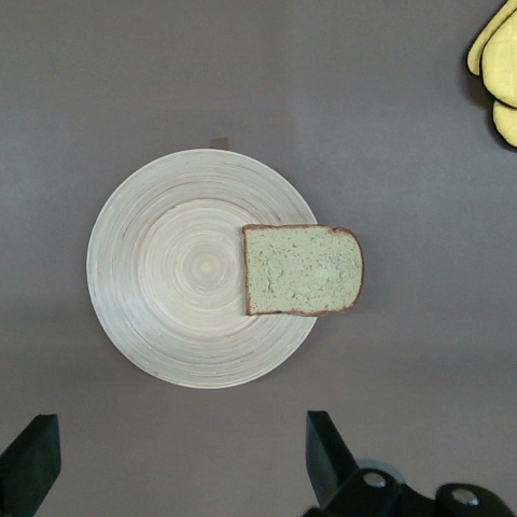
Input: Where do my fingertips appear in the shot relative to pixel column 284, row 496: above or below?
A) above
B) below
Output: A
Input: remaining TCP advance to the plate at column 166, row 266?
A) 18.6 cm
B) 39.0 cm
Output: B
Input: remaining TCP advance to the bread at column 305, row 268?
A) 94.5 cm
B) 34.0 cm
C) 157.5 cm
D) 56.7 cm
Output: B
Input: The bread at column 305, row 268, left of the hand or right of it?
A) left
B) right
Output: B
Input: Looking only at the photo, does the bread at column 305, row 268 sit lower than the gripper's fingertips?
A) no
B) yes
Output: A
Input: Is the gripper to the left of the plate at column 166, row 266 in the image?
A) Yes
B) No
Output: B
